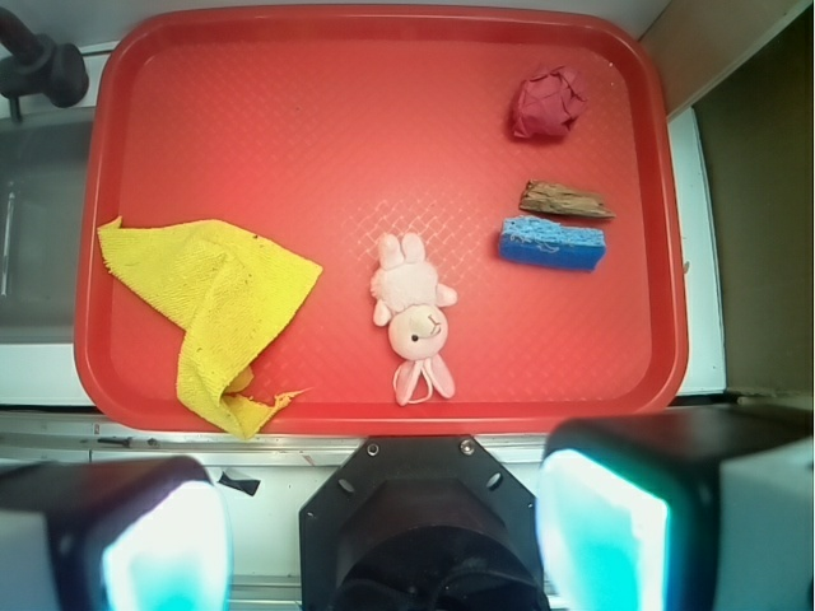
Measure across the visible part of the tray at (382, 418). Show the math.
Actual size: about 40.9 cm
Opposite edges: (83, 220), (676, 220)
Size in pixels = 676 - 83 = 593 px
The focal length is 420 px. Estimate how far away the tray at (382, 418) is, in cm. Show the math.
Distance = focal length * actual size / size in pixels = 420 * 40.9 / 593 = 29.0 cm
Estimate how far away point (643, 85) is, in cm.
29.8
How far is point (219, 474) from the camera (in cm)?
27.5
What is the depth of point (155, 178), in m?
0.288
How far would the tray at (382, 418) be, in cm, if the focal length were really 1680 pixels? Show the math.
Distance = focal length * actual size / size in pixels = 1680 * 40.9 / 593 = 115.9 cm
